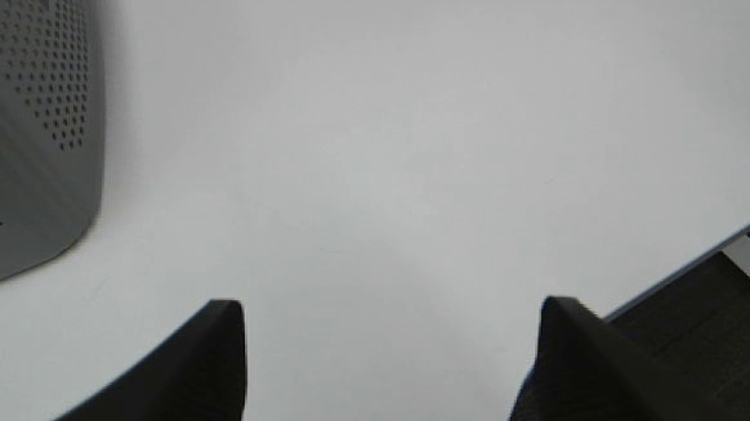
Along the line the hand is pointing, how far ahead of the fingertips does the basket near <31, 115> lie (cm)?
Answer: approx. 25.4 cm
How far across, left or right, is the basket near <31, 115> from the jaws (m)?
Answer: left: 0.199 m
